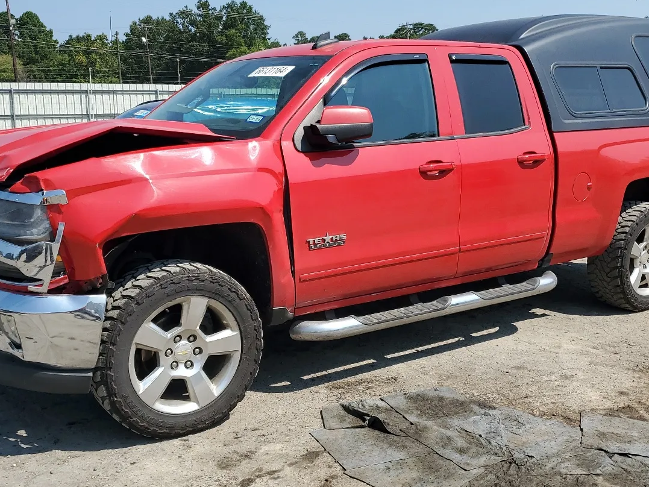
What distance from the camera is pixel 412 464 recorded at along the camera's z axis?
3417mm

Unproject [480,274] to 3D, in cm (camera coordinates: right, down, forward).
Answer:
(103, 20, 498)

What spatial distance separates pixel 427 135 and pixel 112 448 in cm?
249

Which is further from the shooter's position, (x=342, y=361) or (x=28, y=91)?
(x=28, y=91)

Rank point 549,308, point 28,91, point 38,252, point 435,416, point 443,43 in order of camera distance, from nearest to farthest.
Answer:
point 38,252
point 435,416
point 443,43
point 549,308
point 28,91

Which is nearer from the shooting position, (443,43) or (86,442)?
(86,442)

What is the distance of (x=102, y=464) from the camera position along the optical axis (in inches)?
135

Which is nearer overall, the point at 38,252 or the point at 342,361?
the point at 38,252

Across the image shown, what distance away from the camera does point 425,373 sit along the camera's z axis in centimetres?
460

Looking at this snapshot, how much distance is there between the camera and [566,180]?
516 cm

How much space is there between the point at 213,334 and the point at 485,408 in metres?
1.51

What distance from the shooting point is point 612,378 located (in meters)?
4.55

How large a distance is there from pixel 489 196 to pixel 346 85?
3.86 feet

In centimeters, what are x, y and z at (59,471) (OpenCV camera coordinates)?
(-119, 102, 336)

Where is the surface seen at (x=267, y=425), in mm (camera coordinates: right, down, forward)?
(-294, 937, 3863)

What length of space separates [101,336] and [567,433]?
7.57ft

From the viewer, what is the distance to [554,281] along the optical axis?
17.2ft

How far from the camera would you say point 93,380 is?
11.3ft

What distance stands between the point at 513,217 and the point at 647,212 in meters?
1.47

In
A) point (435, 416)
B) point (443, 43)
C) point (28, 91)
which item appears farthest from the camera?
point (28, 91)

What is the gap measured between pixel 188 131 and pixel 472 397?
211cm

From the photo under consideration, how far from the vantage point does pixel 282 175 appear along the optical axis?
12.8 feet

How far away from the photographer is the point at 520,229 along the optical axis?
16.4ft
